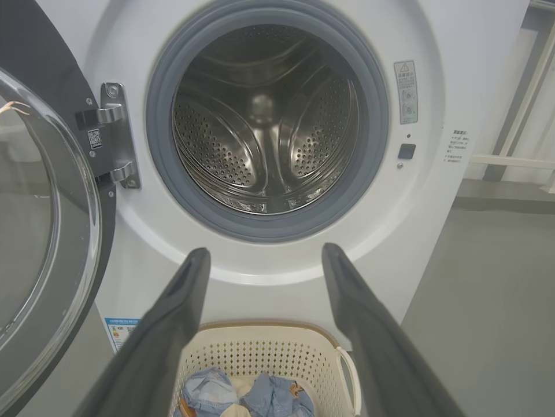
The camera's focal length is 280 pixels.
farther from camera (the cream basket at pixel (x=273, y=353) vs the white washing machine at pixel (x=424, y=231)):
the cream basket
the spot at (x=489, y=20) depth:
13 inches
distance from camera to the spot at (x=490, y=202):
51 inches
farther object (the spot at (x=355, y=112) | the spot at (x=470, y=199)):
the spot at (x=470, y=199)
